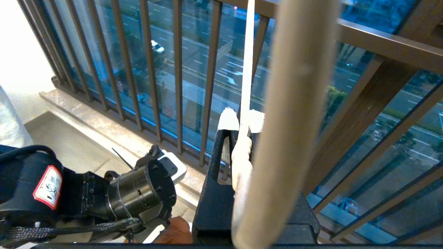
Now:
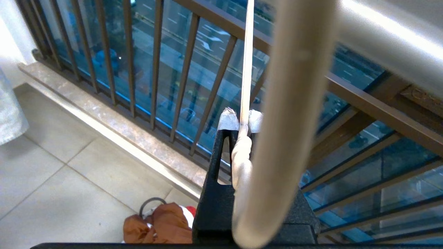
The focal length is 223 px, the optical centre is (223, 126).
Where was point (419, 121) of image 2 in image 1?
out of view
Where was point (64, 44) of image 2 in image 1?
[74, 64]
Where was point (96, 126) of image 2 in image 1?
[108, 146]
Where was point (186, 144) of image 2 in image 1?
[195, 155]
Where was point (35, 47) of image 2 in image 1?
[54, 74]
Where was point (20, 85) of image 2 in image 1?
[44, 114]
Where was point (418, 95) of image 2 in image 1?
out of view
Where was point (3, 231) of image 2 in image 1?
out of view
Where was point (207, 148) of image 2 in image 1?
hidden
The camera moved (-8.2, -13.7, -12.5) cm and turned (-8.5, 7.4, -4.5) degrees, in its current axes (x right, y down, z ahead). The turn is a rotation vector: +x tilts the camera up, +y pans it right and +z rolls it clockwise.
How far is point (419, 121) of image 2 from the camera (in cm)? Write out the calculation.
Same point in image 1: out of view, so can't triangulate
Estimated depth ≈ 55.6 cm
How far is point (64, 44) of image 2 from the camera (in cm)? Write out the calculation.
Same point in image 1: (74, 64)
Lens distortion: small
With the camera's turn undone = (74, 64) rotated by (8.5, -7.4, 4.5) degrees = (24, 2)
Shift in y = 2 - 44 = -42 px
Pixels from centre = 2 - 126 = -124 px
Depth = (focal length · move down - pixels from centre · move ahead) / shift = (223 · (-13.7) - (-124) · (-12.5)) / (-42) = (-3055.1 - 1550) / (-42) = -4605.1 / (-42) = 109.6 cm
